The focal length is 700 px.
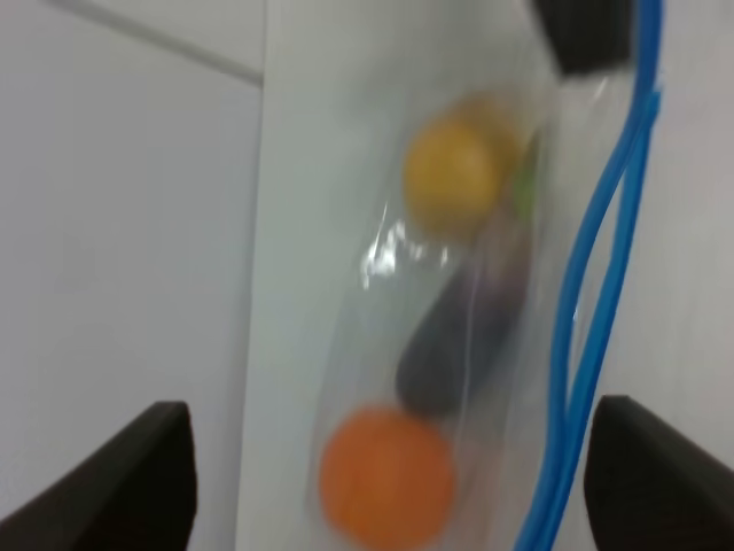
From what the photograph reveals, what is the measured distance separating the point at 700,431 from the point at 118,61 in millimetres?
480

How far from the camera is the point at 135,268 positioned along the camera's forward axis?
551 millimetres

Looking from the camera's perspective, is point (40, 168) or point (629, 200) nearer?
point (629, 200)

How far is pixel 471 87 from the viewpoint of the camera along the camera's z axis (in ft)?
1.416

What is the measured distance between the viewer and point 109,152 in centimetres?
54.1

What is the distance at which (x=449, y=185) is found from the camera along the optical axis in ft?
1.374

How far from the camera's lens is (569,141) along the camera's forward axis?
1.211ft

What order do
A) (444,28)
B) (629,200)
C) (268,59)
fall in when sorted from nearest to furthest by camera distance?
(629,200), (444,28), (268,59)

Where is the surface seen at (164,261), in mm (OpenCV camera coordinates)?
(-163, -8, 568)

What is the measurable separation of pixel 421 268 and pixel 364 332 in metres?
0.070

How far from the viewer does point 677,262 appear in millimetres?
316

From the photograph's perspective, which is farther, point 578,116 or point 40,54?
point 40,54

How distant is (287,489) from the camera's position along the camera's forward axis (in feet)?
1.753

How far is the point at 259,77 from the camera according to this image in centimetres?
63.9

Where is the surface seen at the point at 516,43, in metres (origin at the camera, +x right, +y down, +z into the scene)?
(0.087, -0.132, 0.406)

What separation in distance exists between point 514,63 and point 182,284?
0.321 meters

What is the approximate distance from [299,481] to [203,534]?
11.4 centimetres

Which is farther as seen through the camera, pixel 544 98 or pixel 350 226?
pixel 350 226

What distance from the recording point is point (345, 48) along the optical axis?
1.798 feet

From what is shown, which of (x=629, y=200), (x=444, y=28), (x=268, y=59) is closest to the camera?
(x=629, y=200)

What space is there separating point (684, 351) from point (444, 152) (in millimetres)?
182

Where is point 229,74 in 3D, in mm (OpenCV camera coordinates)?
(-120, -175, 623)

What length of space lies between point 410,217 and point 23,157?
0.913 feet
